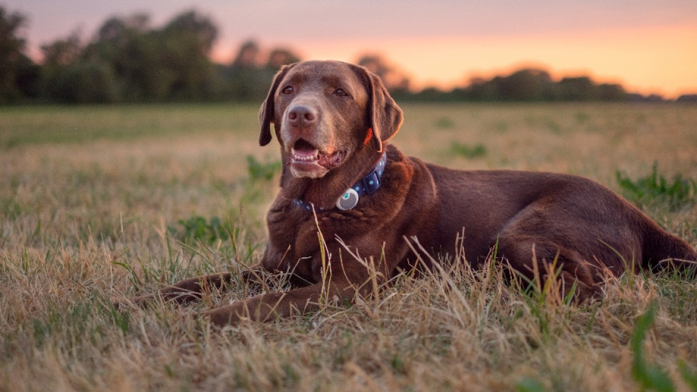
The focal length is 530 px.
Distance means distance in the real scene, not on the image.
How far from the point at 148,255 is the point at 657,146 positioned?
35.2 feet

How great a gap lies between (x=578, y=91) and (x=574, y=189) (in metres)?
63.4

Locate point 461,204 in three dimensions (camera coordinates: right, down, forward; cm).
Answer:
(75, 6, 357)

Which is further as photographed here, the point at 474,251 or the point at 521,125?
the point at 521,125

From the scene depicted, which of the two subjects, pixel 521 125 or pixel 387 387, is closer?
pixel 387 387

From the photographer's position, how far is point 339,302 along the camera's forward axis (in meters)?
2.99

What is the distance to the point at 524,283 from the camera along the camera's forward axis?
3219mm

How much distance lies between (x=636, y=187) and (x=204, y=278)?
4.30m

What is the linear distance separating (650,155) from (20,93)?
30969 mm

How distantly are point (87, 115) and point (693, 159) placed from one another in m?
28.1

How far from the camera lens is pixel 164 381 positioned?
82.4 inches

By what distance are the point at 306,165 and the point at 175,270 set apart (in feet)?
4.01

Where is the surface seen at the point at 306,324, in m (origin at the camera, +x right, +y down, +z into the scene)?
(-0.21, 0.66, 2.72)

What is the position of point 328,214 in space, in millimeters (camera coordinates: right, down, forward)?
(-123, 114, 3291)

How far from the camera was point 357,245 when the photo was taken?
3.18 meters

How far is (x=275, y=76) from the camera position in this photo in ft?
12.7

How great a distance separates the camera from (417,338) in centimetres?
245

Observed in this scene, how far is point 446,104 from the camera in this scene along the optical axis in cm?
6109

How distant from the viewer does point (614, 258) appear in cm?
333

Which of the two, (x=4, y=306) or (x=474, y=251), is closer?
(x=4, y=306)

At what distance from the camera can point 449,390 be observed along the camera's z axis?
1.97 meters

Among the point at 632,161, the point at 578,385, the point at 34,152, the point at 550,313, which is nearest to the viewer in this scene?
the point at 578,385

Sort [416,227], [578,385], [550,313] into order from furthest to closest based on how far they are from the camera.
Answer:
[416,227] → [550,313] → [578,385]
